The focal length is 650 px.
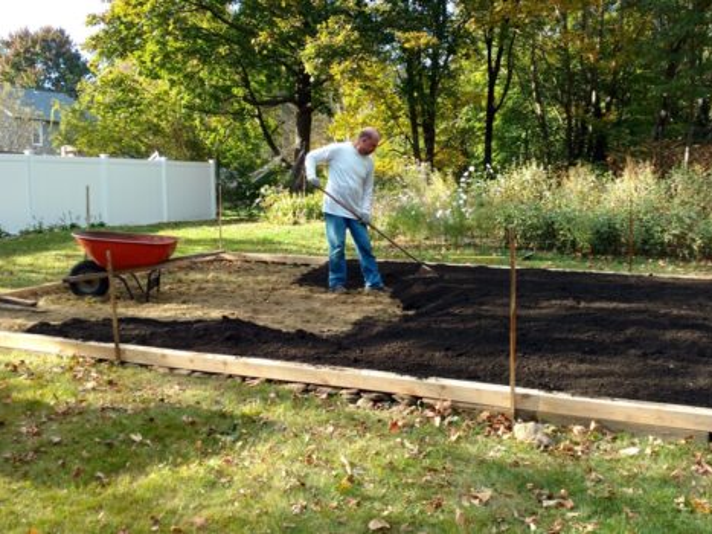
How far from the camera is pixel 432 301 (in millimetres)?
5999

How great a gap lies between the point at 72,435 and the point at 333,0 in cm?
1690

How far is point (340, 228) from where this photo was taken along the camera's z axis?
684cm

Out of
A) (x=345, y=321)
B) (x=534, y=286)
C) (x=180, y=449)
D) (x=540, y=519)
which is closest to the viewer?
(x=540, y=519)

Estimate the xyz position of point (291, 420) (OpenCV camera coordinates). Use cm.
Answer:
(-34, 81, 346)

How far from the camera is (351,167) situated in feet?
22.5

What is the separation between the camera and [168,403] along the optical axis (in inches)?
147

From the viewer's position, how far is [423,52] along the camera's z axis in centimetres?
1813

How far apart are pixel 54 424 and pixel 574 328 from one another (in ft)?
11.6

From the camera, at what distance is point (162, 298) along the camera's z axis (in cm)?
655

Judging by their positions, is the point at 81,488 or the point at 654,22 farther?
the point at 654,22

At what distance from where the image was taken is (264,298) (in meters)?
6.52

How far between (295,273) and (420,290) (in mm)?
2075

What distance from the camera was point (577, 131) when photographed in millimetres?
21408

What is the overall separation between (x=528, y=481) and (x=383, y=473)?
63 centimetres

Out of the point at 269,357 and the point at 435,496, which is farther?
the point at 269,357

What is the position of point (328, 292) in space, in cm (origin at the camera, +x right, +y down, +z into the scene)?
(-29, 26, 680)

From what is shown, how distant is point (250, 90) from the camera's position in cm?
2095

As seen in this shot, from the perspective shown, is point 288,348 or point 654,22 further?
point 654,22

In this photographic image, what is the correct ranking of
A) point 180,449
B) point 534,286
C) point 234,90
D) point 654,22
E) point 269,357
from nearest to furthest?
point 180,449, point 269,357, point 534,286, point 654,22, point 234,90

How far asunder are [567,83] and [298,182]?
9127mm

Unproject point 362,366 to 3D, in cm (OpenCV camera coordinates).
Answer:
(4, 62, 405)

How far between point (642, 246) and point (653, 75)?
11551mm
